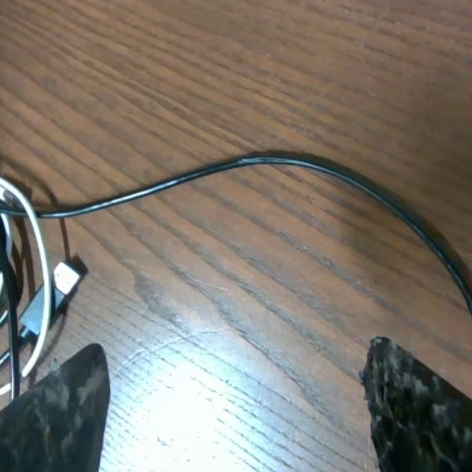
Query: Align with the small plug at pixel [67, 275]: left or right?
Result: Left
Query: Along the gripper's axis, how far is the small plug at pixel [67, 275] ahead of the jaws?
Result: Roughly 4.5 inches
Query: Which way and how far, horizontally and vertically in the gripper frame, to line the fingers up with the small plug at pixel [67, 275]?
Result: Left: 3.2 inches, down: 1.5 inches
